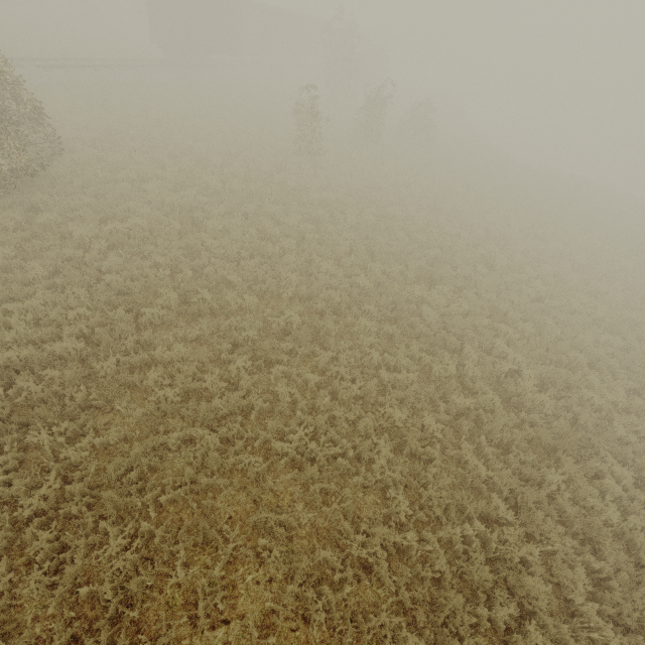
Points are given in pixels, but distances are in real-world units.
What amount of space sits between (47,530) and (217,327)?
5076 millimetres

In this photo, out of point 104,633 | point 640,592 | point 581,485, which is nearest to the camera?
point 104,633

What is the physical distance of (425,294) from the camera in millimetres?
11195

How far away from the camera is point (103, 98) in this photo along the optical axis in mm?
19031

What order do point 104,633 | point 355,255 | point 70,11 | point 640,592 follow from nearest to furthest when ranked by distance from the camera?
point 104,633 < point 640,592 < point 355,255 < point 70,11

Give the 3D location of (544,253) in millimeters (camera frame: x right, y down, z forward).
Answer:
(10993, -3415, 15953)

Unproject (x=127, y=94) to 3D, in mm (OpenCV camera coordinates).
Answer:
(-12368, -14477, 20453)

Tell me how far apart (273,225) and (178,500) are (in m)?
9.42

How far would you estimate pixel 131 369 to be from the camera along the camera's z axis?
7363 millimetres

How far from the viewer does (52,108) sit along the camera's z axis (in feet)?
52.5

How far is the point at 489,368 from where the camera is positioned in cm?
927

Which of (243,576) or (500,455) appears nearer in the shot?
(243,576)

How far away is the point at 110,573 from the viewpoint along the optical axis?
451 centimetres

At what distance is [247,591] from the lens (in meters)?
5.07

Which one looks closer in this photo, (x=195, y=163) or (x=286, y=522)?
(x=286, y=522)

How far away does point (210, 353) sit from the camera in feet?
25.7

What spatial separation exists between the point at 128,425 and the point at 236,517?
2840 millimetres

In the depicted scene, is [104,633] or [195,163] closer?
[104,633]

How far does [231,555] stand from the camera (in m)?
5.34

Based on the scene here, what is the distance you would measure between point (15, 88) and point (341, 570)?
1613cm

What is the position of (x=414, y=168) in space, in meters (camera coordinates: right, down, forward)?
(6.14, -10.24, 21.48)
